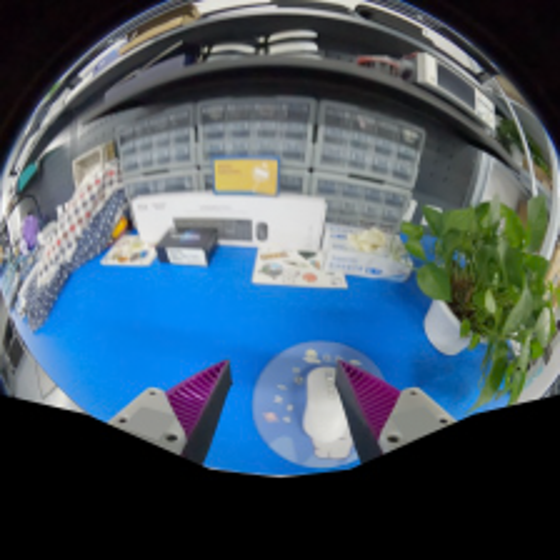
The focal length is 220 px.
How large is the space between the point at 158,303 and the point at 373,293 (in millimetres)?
466

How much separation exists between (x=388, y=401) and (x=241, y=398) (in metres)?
0.251

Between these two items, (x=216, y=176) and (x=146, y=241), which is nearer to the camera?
(x=216, y=176)

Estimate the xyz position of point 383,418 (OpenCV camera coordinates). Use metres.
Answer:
(0.047, 0.063, 0.075)

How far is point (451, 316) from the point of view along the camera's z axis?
10.45 inches

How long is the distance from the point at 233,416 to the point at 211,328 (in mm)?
165

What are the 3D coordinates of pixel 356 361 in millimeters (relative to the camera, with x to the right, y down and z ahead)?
(126, 137, 332)

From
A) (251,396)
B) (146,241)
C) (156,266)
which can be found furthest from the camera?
(146,241)

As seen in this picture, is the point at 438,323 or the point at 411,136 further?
the point at 411,136

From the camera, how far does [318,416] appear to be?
0.262 metres

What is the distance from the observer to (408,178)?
45.6cm

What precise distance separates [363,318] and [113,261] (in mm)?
672

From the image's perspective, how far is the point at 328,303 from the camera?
0.432m

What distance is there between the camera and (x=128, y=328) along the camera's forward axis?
0.349 m

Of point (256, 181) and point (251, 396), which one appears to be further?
point (256, 181)

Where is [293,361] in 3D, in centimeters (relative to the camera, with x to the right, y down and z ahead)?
(2.1, 13.0, 33.1)

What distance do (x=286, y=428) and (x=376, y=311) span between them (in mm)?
291

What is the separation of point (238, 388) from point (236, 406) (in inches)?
1.14

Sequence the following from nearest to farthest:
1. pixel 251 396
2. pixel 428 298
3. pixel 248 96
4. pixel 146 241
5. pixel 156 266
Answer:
pixel 251 396 < pixel 248 96 < pixel 428 298 < pixel 156 266 < pixel 146 241

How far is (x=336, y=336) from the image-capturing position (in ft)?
1.231

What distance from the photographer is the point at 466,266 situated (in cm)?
33.9

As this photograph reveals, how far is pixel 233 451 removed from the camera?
22.0cm

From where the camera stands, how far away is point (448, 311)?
0.272 meters
